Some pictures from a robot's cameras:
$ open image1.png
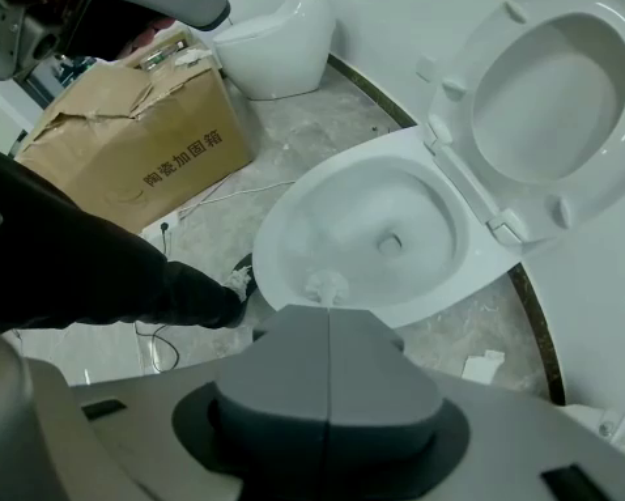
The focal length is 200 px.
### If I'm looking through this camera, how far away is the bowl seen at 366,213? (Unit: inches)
Roughly 20.4 inches

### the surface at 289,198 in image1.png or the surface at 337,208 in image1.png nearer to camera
The surface at 289,198 in image1.png

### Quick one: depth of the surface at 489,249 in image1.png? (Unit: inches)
Roughly 11.7 inches

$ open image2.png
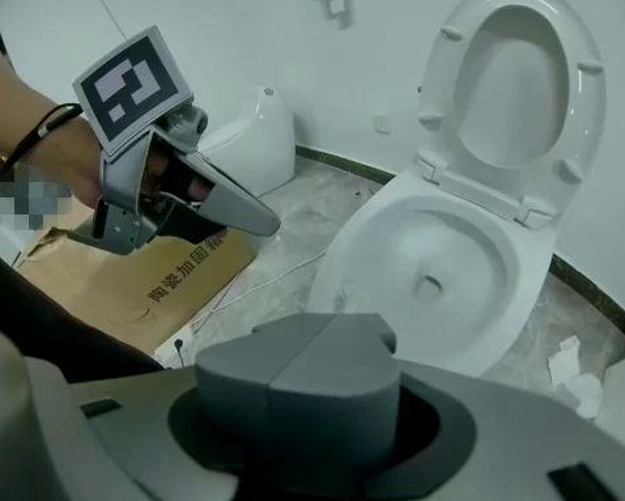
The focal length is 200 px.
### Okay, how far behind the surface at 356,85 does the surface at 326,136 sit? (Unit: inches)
Roughly 16.2 inches

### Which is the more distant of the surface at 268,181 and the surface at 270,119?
The surface at 268,181

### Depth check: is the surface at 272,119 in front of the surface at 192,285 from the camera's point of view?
Nope

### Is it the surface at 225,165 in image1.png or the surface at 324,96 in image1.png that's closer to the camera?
The surface at 225,165 in image1.png

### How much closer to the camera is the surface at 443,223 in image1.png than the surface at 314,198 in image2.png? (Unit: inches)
28.1 inches

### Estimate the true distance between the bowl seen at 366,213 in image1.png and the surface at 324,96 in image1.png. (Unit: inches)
Roughly 38.9 inches

